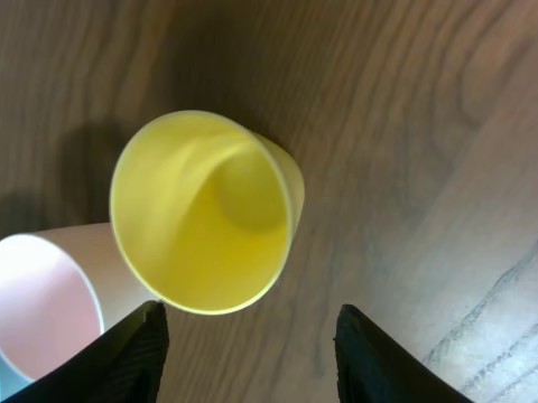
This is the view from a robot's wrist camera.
Q: Where should a robot be, left or right of the pink cup at column 62, row 289, to push it away from the side edge of the picture it's nearest?
A: left
Q: If you had to nudge the pink cup at column 62, row 289 into the gripper's reach, which direction, right or left, in the camera frame would you nudge it?
A: right
